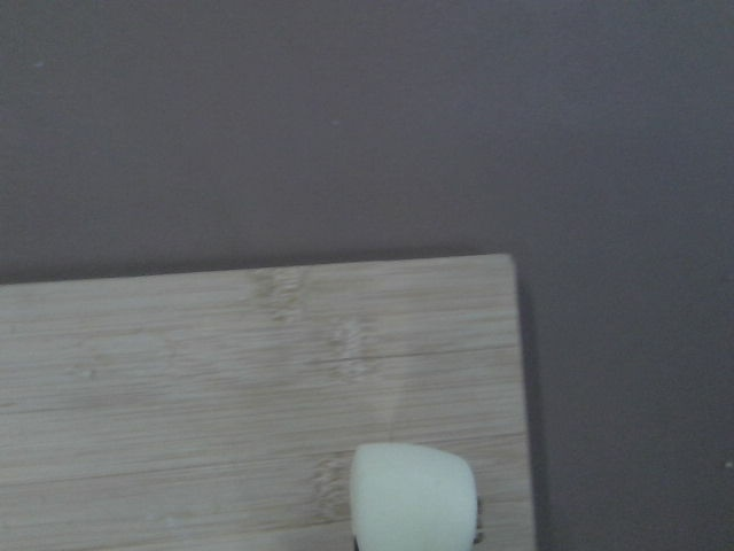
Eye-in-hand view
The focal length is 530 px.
Tell me the distance between the camera and the spot at x=435, y=250.
A. 223 mm
B. 115 mm
Answer:
A
Depth to the spot at x=642, y=191, please.
A. 59 mm
B. 94 mm
C. 149 mm
D. 236 mm
Answer:
D
Camera-to-spot at x=9, y=495 range?
A. 178 mm
B. 259 mm
C. 379 mm
Answer:
A
What is the direct line distance between the spot at x=506, y=468 and the spot at x=326, y=254?
A. 471 mm
B. 108 mm
C. 226 mm
D. 52 mm
Answer:
B
What's the length of the vector from the spot at x=329, y=287 to the spot at x=642, y=191?
A. 148 mm
B. 267 mm
Answer:
A
Estimate how far from the lens the spot at x=329, y=287 is.
A. 197 mm
B. 351 mm
Answer:
A
Determine the distance from the spot at x=435, y=250 to the spot at x=617, y=479.
A. 202 mm
B. 123 mm
Answer:
B
